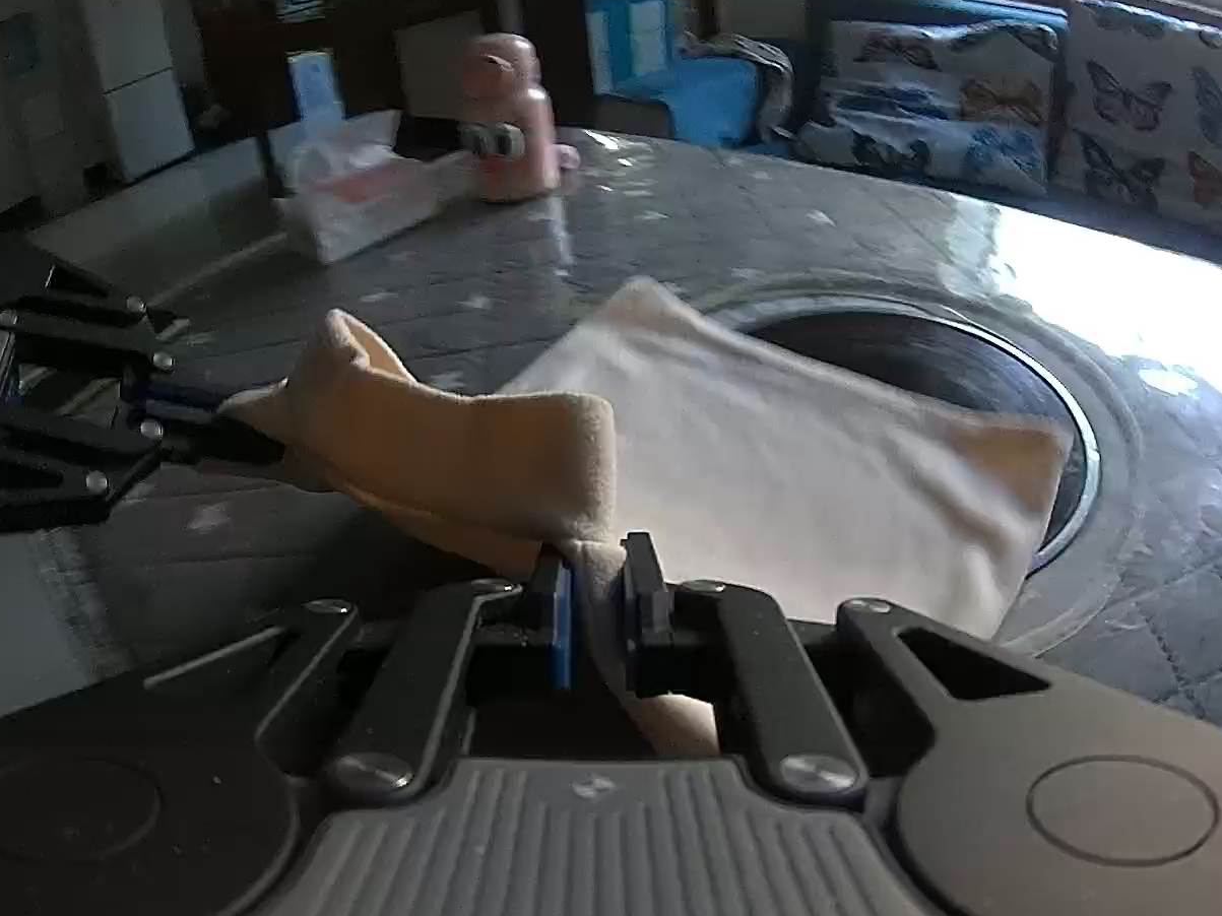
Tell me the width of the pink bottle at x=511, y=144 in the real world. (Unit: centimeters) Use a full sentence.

To grasp the pink bottle at x=511, y=144, the gripper must open about 8.4 cm.

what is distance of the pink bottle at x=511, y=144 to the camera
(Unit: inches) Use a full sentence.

The distance from the camera to the pink bottle at x=511, y=144 is 26.0 in.

